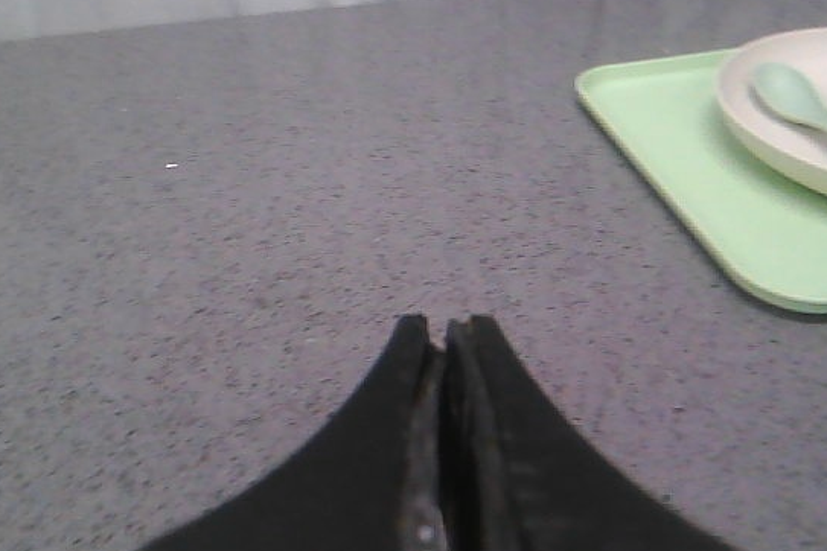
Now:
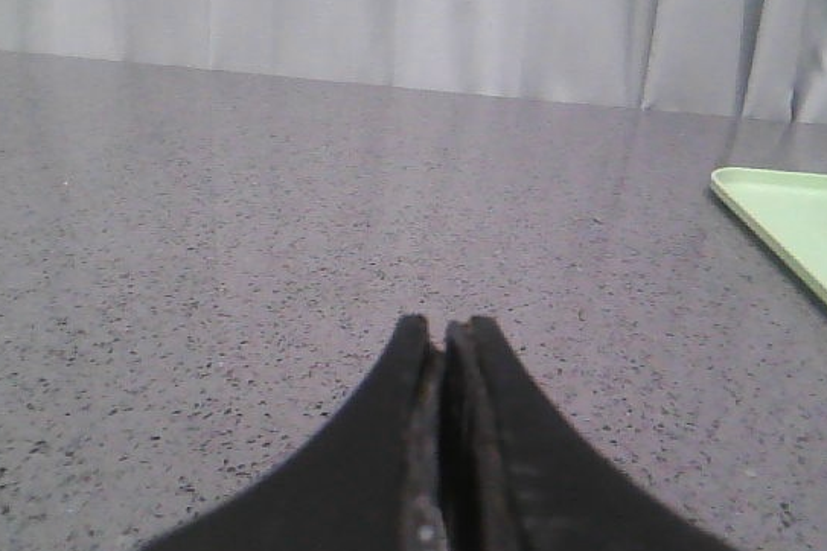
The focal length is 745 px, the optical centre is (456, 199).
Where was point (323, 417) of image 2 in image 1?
hidden
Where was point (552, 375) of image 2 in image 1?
hidden
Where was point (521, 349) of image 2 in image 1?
hidden
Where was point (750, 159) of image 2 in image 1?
[616, 37]
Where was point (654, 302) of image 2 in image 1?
[536, 270]
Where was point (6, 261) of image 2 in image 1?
out of view
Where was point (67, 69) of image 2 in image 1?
out of view
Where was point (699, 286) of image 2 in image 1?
[577, 236]
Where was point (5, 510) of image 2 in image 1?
out of view
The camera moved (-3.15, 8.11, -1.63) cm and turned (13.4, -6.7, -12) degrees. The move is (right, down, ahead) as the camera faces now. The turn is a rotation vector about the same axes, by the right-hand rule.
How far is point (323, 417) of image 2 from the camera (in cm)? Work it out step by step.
Same point in image 1: hidden, so can't triangulate
Depth ~ 25.8 cm
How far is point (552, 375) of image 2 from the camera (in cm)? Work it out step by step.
Same point in image 1: hidden, so can't triangulate
Depth ~ 29.6 cm
